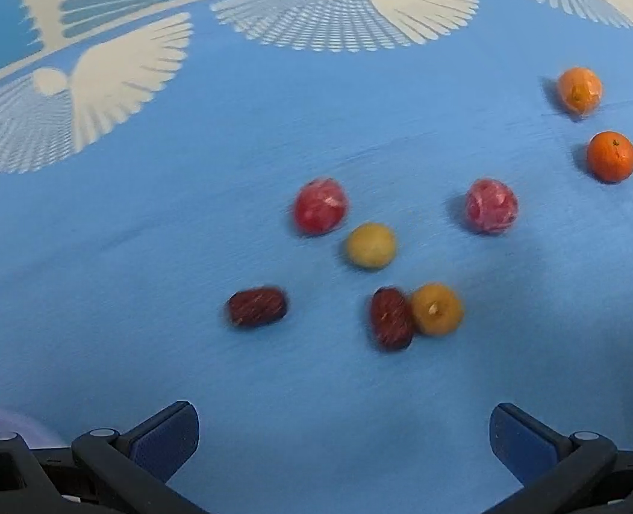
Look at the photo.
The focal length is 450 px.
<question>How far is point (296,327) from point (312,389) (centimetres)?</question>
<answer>3.5 centimetres.</answer>
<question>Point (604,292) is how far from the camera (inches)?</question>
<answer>8.9 inches.</answer>
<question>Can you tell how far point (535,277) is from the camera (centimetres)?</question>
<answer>23.5 centimetres.</answer>
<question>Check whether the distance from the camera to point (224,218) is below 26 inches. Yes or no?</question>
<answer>Yes.</answer>
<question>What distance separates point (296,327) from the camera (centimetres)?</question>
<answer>23.6 centimetres.</answer>
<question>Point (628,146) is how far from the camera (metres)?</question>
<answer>0.251 metres.</answer>
